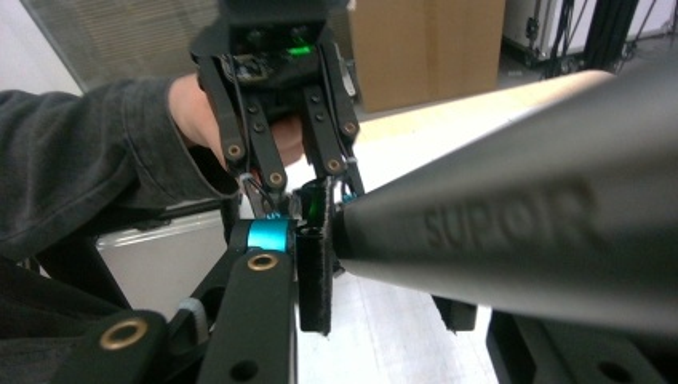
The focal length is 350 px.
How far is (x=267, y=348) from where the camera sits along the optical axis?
4.8 centimetres

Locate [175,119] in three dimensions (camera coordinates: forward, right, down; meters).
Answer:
(0.253, -0.120, -0.052)

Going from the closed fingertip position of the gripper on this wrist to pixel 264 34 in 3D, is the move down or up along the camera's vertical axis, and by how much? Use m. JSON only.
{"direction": "up", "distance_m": 0.081}

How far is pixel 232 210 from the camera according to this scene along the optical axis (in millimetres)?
430

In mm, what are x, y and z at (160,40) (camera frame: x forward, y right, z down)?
(2306, -1193, -1002)

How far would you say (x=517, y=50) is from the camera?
6.725ft

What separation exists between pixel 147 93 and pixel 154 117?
0.019 m

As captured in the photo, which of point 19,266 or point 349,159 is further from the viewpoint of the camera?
point 19,266

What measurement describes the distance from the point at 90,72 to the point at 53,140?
267.3cm

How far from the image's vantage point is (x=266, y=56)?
180 millimetres

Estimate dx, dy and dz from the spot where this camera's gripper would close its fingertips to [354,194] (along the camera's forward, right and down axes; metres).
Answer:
(0.067, -0.001, -0.005)

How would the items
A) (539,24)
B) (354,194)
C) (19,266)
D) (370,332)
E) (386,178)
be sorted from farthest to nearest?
(539,24), (386,178), (19,266), (370,332), (354,194)

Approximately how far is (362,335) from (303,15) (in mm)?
230

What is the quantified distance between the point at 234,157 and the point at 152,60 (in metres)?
2.677

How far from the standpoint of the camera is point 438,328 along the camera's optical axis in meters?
0.268

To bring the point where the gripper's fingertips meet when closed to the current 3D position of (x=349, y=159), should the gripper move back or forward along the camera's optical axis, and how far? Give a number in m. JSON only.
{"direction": "forward", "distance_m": 0.069}

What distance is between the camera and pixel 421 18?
1.647 m

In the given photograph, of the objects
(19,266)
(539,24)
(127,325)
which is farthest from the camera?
(539,24)

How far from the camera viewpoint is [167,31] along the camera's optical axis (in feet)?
7.471

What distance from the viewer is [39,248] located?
304 millimetres

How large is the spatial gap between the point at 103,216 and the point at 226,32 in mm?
280

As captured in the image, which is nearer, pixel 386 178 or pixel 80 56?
pixel 386 178

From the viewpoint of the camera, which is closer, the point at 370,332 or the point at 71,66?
the point at 370,332

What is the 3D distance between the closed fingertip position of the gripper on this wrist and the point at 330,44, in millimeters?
116

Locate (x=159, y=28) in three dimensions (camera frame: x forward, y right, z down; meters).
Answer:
(2.262, -1.181, -1.067)

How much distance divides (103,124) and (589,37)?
143.1 cm

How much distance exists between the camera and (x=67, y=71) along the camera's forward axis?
7.464ft
